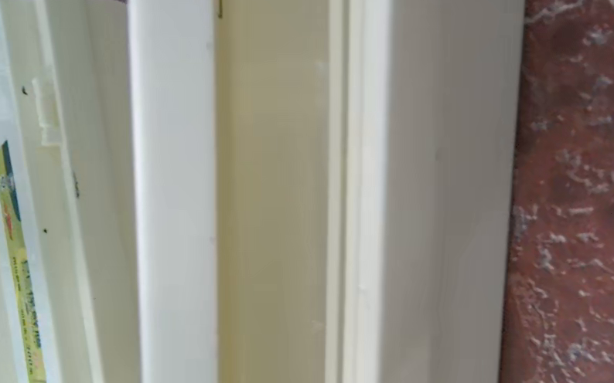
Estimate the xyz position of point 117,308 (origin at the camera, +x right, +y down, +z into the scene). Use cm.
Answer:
(-9.0, 5.3, 25.1)

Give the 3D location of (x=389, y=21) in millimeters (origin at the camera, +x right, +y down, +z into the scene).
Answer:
(18, -33, 117)

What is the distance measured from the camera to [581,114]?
0.158 meters

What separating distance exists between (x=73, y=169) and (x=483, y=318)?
0.194 metres

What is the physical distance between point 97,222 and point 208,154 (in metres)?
0.173

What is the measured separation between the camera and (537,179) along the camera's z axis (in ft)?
0.551

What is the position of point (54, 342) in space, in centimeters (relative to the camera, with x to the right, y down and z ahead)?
(-11.8, 6.7, 24.6)

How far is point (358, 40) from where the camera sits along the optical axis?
12.0 centimetres

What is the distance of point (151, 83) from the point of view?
9.9 centimetres

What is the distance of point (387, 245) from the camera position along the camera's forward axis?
4.71 inches

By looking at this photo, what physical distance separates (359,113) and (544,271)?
90mm

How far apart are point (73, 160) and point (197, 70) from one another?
177mm

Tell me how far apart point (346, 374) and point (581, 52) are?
0.115 meters

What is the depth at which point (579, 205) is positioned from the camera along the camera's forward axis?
0.158m

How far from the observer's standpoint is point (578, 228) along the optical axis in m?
0.158

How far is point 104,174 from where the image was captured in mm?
263

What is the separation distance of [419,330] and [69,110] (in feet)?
0.656

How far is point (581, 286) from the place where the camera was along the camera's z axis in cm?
15.6
